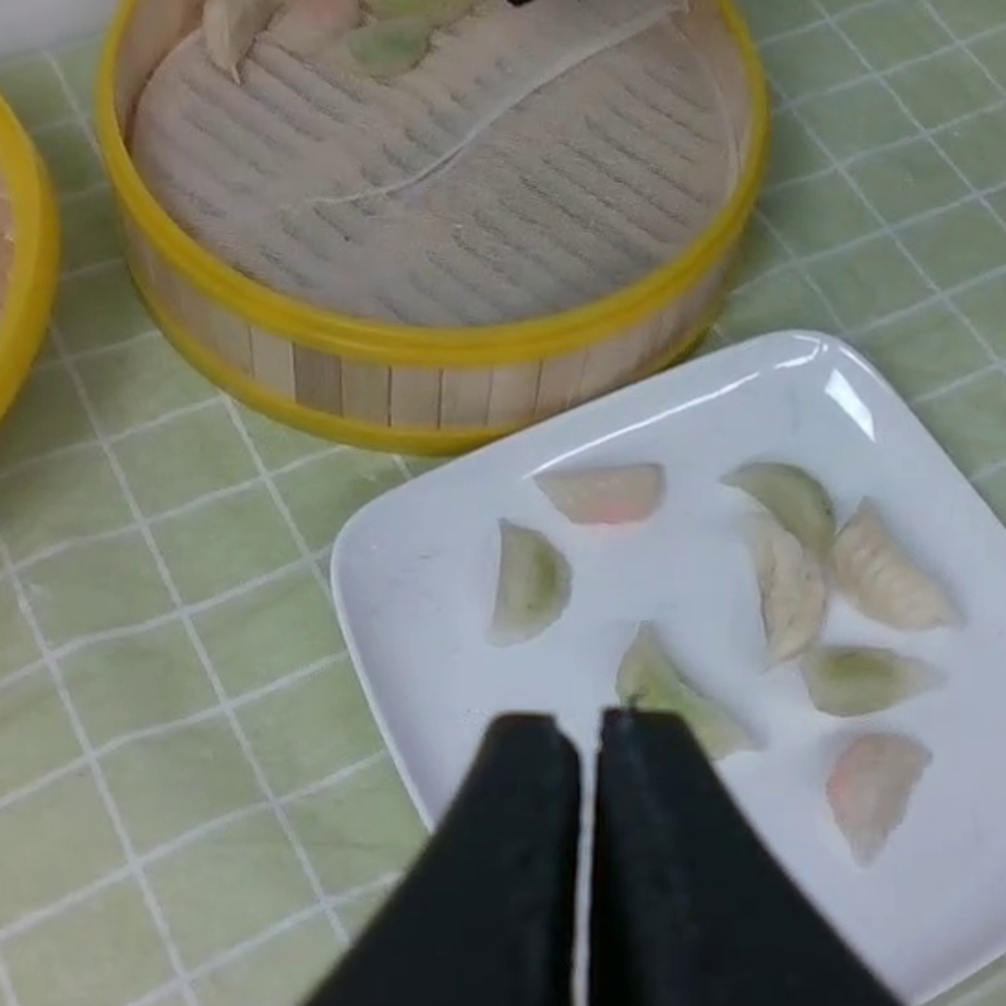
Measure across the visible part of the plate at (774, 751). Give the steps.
Actual span ≈ 23.8 cm
Edge pixels: (534, 427), (950, 988)
Span in pixels = √((950 − 534)² + (988 − 427)²) = 698 px
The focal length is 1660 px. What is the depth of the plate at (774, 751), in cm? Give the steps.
Distance = focal length × actual span ÷ span in pixels = 1660 × 23.8 ÷ 698 = 56.6 cm
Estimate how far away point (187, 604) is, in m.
0.587
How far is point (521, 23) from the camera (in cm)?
71.6
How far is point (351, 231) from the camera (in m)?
0.652
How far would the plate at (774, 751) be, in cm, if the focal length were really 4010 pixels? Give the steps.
Distance = focal length × actual span ÷ span in pixels = 4010 × 23.8 ÷ 698 = 136.7 cm
